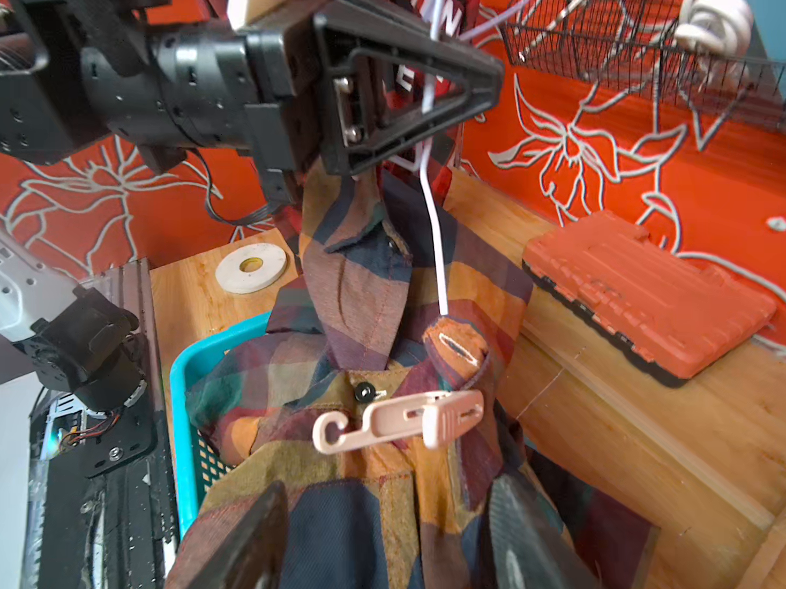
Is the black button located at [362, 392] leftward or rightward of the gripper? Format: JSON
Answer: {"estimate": "left"}
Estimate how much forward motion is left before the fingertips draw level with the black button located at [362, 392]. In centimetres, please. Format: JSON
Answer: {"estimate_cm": 10.7}
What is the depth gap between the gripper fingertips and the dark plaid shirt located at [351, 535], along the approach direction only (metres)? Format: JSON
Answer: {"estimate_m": 0.030}
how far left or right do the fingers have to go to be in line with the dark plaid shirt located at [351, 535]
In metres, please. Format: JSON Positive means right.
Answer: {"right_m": -0.018}
